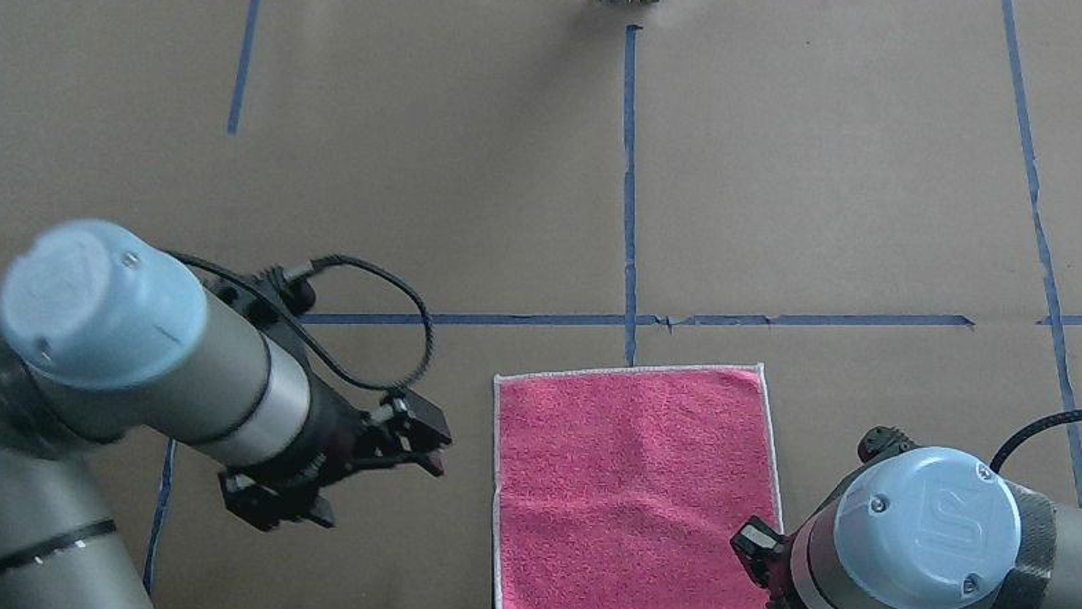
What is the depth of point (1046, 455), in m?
0.852
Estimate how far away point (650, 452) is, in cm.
84.5
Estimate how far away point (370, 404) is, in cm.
86.4
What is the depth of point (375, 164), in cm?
95.7
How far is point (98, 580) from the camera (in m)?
0.480
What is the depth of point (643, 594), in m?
0.802
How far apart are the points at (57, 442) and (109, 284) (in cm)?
10.0
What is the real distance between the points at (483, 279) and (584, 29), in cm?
31.5
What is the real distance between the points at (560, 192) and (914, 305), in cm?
35.8
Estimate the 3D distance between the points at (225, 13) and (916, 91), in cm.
73.2
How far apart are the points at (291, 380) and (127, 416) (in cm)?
9.1
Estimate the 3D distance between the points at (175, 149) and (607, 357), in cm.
49.1
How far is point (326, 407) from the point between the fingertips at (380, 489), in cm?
15.7
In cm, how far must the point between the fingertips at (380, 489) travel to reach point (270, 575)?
15.9
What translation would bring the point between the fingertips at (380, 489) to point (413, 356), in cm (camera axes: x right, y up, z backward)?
-1.3, 11.4, -15.3
